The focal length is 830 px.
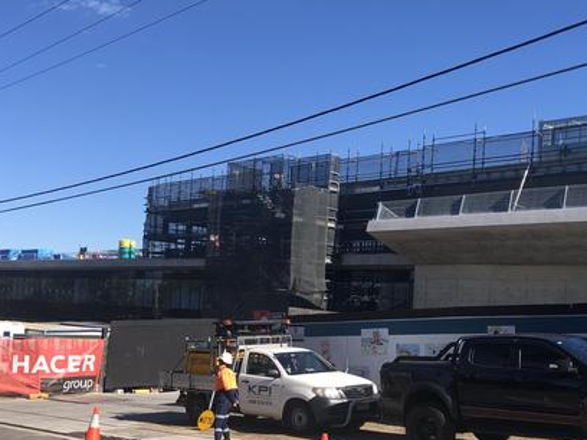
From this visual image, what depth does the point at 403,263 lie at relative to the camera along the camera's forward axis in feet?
146

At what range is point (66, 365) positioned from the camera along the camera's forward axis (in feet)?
90.6

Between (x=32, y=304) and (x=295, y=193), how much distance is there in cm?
4146

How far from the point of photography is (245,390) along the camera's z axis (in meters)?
17.3

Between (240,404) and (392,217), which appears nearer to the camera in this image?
(240,404)

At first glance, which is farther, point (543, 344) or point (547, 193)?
point (547, 193)

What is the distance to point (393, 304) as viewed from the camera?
46924 millimetres

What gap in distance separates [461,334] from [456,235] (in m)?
13.1

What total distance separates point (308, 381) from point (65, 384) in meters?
13.9

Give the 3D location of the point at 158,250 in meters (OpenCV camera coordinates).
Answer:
(-10.61, 2.44, 65.53)

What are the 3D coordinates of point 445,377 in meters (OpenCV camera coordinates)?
(2.47, 2.57, 13.50)

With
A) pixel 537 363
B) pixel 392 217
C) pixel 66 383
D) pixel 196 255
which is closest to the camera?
pixel 537 363

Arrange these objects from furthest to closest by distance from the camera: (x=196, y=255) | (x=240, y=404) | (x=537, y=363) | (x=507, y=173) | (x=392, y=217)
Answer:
(x=196, y=255) > (x=507, y=173) > (x=392, y=217) > (x=240, y=404) > (x=537, y=363)

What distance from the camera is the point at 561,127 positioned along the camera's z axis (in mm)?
37920

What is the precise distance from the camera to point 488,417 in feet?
42.0

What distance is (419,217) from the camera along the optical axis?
107 ft

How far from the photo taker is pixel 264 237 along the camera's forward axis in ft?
162

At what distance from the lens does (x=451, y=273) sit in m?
34.2

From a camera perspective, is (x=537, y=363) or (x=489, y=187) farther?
(x=489, y=187)

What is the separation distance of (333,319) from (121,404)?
6.60 metres

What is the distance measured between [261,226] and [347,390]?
34.1 m

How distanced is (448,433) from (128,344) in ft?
56.9

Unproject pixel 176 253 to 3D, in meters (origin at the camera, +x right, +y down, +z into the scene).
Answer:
(-9.01, 2.60, 63.81)
